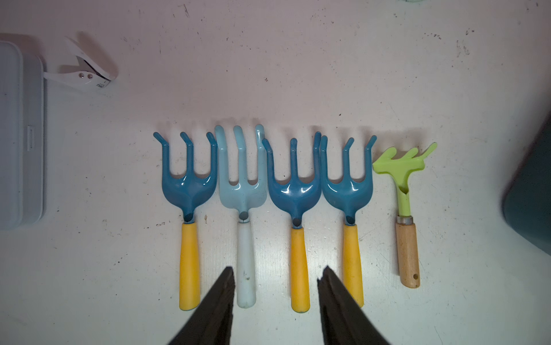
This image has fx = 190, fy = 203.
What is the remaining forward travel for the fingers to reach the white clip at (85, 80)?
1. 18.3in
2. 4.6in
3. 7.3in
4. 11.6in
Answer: 3. 7.3in
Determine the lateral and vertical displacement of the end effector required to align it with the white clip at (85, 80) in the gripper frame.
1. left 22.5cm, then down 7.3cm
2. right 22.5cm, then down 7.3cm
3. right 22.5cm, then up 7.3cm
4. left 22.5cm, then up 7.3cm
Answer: 4. left 22.5cm, then up 7.3cm
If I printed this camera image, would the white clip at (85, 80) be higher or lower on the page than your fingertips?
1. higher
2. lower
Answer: 1. higher
